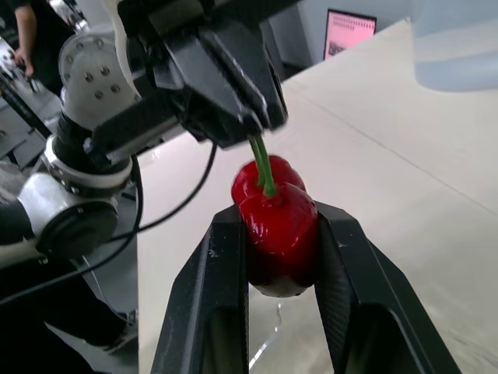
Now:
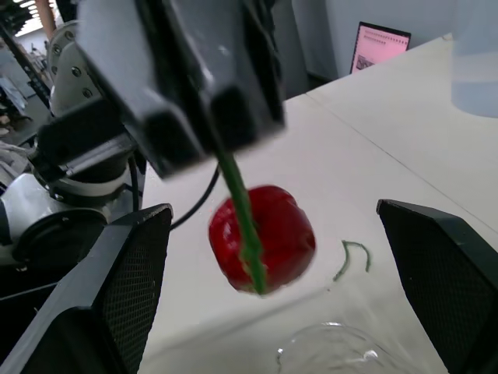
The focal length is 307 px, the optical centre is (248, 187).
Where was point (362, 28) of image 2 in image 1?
[330, 14]
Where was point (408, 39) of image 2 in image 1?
[374, 23]
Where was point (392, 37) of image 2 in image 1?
[359, 21]
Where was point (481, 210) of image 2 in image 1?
[444, 175]
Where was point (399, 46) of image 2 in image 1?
[367, 30]
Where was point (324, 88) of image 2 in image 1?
[299, 76]
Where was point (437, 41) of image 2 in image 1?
[401, 23]
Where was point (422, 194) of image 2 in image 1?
[394, 166]
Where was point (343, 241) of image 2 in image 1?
hidden
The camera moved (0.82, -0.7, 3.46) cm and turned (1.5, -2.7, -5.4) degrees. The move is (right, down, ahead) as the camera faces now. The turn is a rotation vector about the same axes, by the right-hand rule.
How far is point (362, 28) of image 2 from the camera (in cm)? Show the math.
In image 1: (330, 14)
Lens distortion: small
Corrected for the turn = (330, 14) rotated by (-1.5, 2.7, 5.4) degrees = (360, 31)
Shift in y = 31 - 28 = 3 px, too small to triangulate
Estimated depth ~ 96.3 cm
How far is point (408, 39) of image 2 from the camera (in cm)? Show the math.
In image 1: (374, 23)
Lens distortion: small
Corrected for the turn = (374, 23) rotated by (-1.5, 2.7, 5.4) degrees = (404, 43)
Shift in x = 404 - 408 = -4 px, too small to triangulate
Estimated depth ~ 79.9 cm
